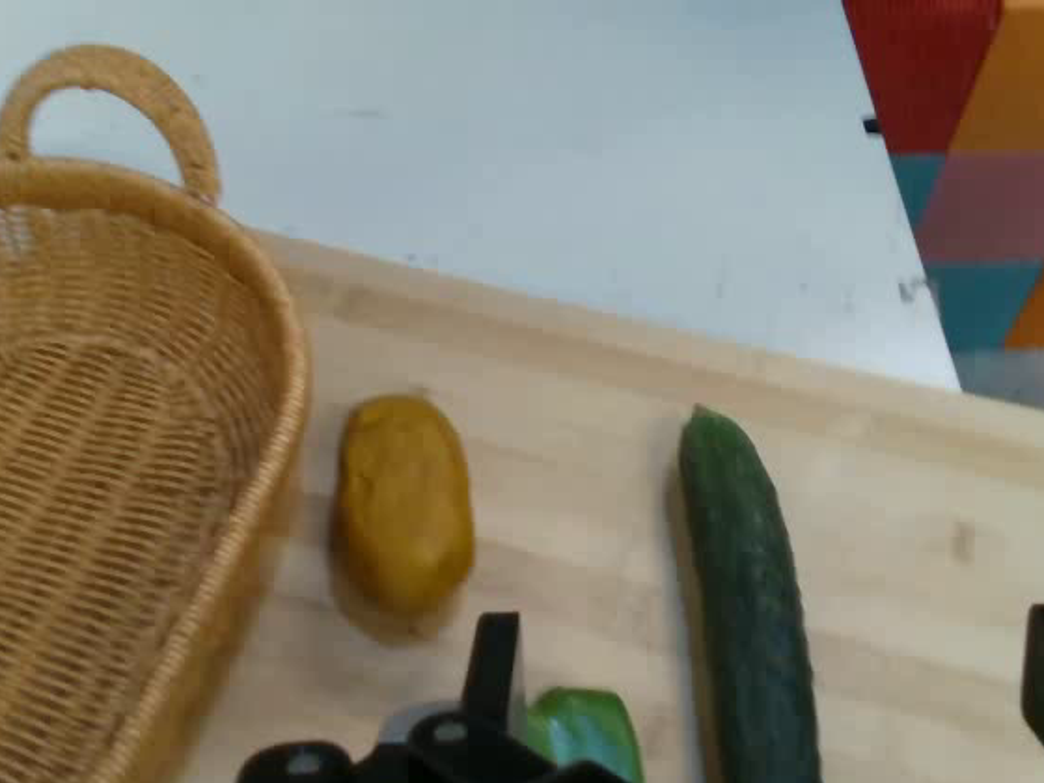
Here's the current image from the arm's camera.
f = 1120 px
Q1. Do you know how wide the potato is?
A) 2.3 centimeters B) 1.1 centimeters C) 5.1 centimeters
A1. C) 5.1 centimeters

Q2. How much length does the potato have?
A) 8.8 centimeters B) 12.3 centimeters
A2. A) 8.8 centimeters

Q3. I want to know how far the potato is from the camera.
A) 266.6 centimeters B) 43.0 centimeters C) 145.1 centimeters D) 79.0 centimeters
A3. B) 43.0 centimeters

Q4. Work out whether the pepper or the empty basket is the more distant one.
A) the empty basket B) the pepper
A4. A) the empty basket

